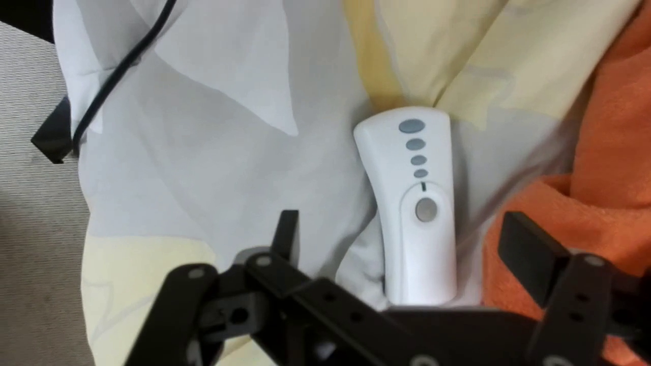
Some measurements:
> is the white remote at (422,244) further away than 10 centimeters from cam
True or false?
True.
> What's the distance to the point at (181,132) from the camera position? Give it in centimeters. Round it. Just the number.
23
> Camera distance of the point at (87,199)? Give it in centimeters. Round it. Just the number.
26
> what is distance of the point at (486,72) to the camera
Give it in centimeters. Round it. Just the number.
24
> I want to know how far the point at (464,217) is from the camera. Give it in centimeters. Round it. Just the number.
25
> the depth at the point at (407,94)? Give it in centimeters. Round it. Just the number.
25
